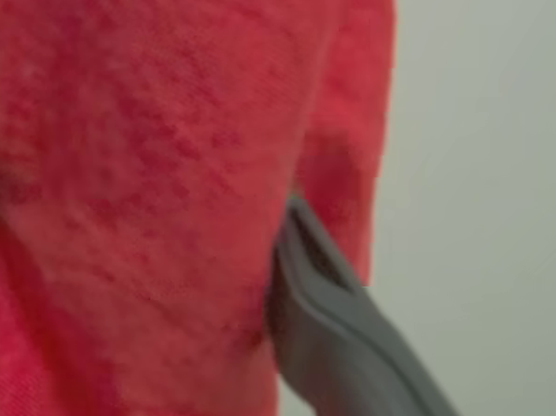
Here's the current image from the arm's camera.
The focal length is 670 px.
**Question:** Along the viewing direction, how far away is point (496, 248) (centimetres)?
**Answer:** Approx. 64.6 centimetres

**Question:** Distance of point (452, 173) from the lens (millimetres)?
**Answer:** Approx. 641 millimetres

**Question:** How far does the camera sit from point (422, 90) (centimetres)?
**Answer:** Approx. 62.8 centimetres

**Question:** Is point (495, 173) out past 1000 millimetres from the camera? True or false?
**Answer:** False

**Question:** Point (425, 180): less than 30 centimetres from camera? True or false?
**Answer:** False

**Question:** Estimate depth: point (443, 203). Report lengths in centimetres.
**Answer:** Approx. 65.0 centimetres

